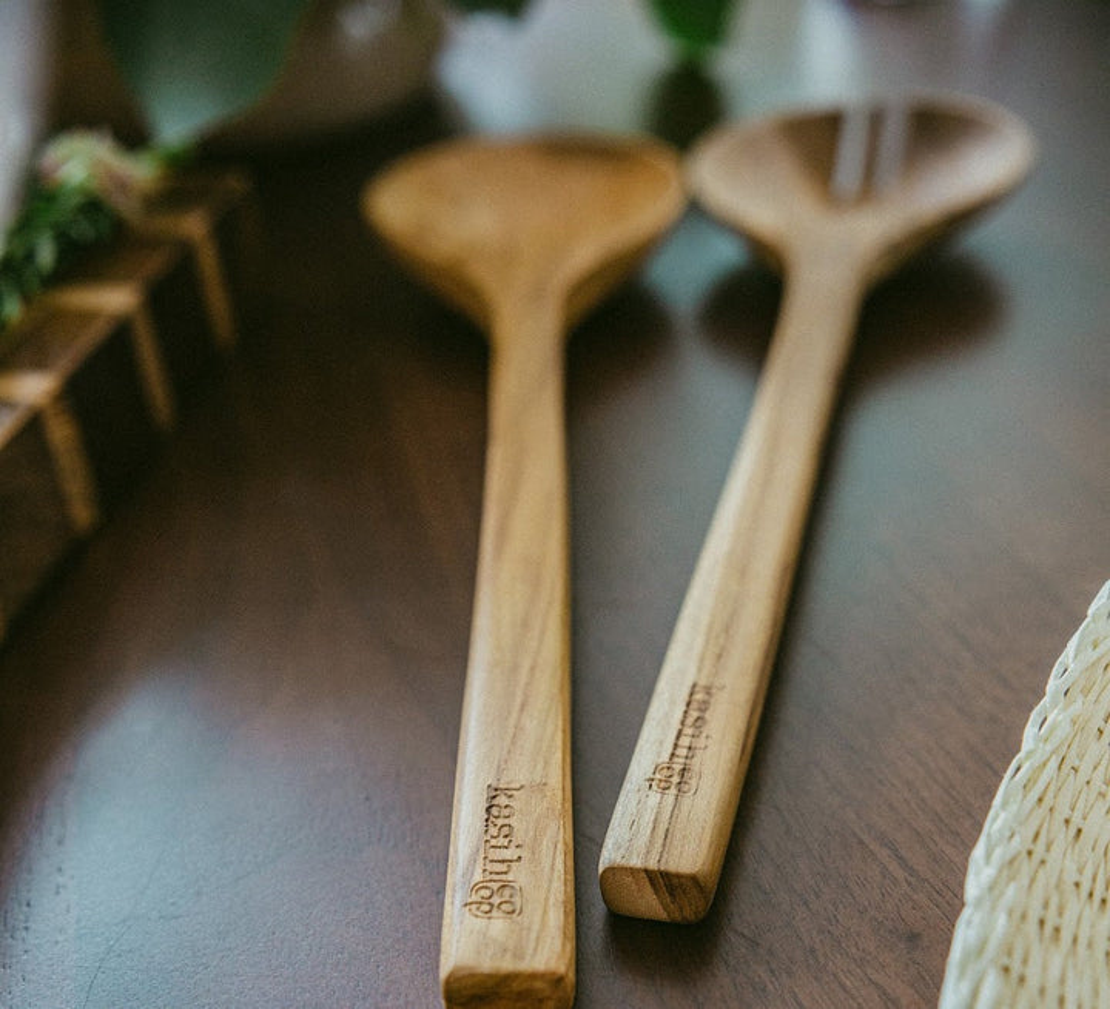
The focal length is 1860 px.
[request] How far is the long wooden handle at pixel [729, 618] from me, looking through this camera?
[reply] 32.8 cm
